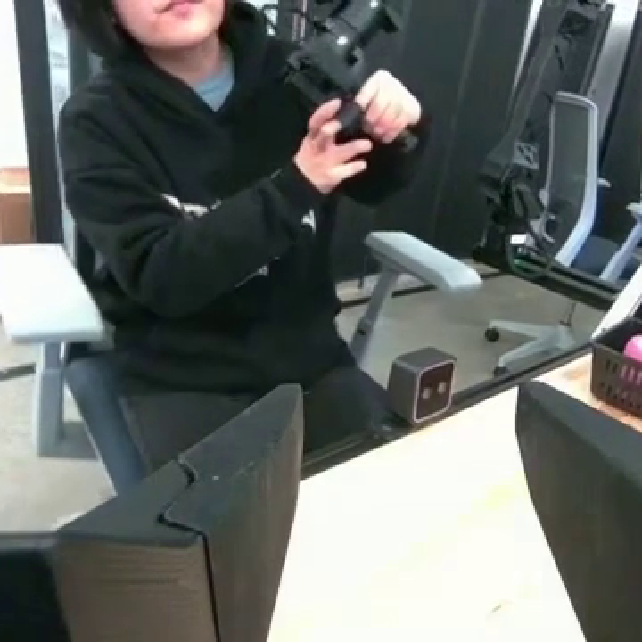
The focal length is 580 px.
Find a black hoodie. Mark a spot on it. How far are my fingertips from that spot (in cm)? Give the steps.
Where the fingertips would meet: pixel (426, 422), depth ≈ 10.9 cm
Black hoodie: pixel (202, 214), depth ≈ 60.6 cm
Ahead = object depth - fingertip depth = 60.6 - 10.9 = 49.7 cm
Right of the fingertips ≈ -18.5 cm
Down from the fingertips ≈ -13.1 cm
Total distance = sqrt(ahead^2 + right^2 + down^2) = sqrt(49.7^2 + (-18.5)^2 + (-13.1)^2) = 54.6 cm
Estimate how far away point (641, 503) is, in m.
0.068
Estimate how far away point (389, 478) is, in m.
0.409
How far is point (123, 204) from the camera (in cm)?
60.2
